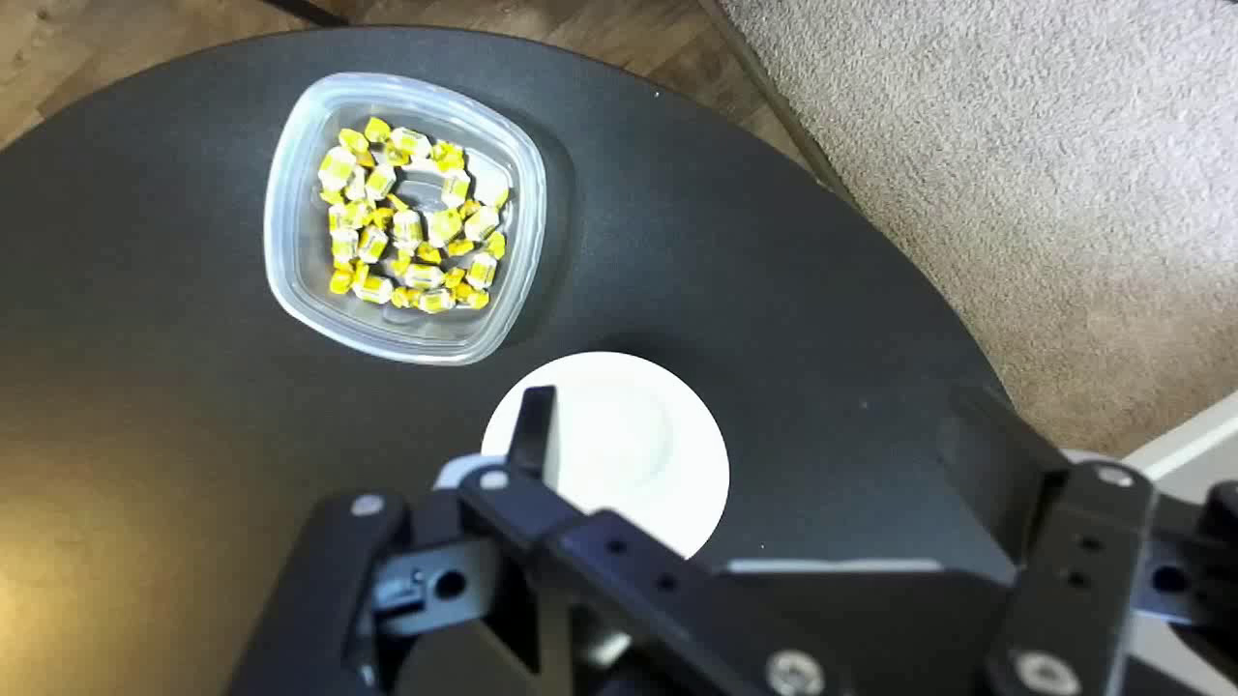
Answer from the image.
Q1. The lunchbox — how wide is it in reality? (Unit: millimetres)
A1. 188

Q2. Tell me how far into the scene the white bowl sits, measured from the camera. (Unit: millimetres)
A2. 508

